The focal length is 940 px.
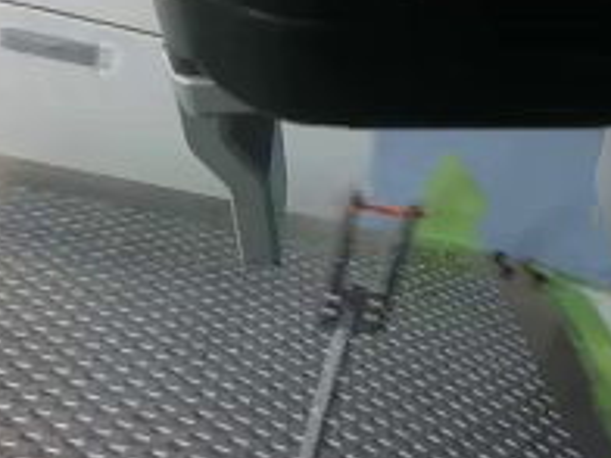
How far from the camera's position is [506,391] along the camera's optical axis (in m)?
0.616

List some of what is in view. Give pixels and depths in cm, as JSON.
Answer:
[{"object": "slim post", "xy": [322, 397], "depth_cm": 42.9}]

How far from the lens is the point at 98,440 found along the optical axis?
47.8cm

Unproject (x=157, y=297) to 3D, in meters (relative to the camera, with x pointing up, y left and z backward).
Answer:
(-0.045, 0.097, -0.630)

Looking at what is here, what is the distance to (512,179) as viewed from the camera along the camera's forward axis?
109.2cm

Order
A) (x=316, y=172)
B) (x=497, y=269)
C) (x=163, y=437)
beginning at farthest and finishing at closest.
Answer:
(x=316, y=172), (x=497, y=269), (x=163, y=437)

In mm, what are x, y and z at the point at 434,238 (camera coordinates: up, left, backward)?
(-8, -117, -847)

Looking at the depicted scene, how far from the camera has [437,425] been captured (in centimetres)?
55.7

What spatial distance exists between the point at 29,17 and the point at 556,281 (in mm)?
750

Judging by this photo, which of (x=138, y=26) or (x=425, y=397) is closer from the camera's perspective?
(x=425, y=397)

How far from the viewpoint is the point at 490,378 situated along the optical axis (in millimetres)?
626

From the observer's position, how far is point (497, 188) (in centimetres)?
108.3

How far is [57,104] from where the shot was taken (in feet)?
4.076

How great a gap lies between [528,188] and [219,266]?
0.508 metres

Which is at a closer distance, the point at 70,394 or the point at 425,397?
the point at 70,394

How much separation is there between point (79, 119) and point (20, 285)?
26.71 inches

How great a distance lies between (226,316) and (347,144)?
56.3 centimetres

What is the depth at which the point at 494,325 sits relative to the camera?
0.703 metres
